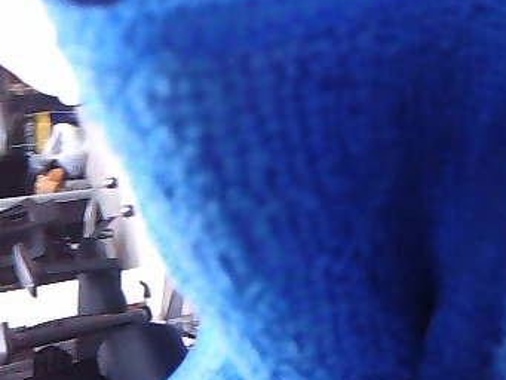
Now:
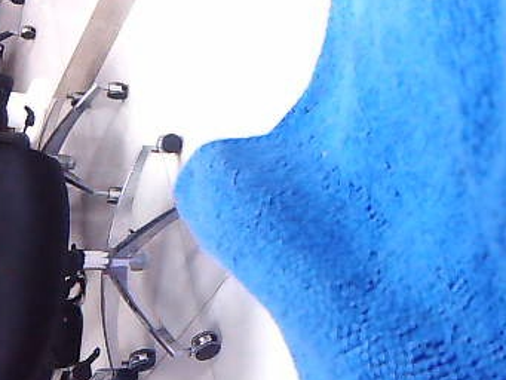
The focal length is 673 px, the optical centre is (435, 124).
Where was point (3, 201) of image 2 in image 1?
out of view
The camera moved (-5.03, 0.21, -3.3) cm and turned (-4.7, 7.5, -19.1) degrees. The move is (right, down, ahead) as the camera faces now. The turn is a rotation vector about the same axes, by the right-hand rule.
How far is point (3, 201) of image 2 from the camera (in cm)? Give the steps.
Match in image 1: out of view, so can't triangulate
Depth by eye ≈ 138.6 cm
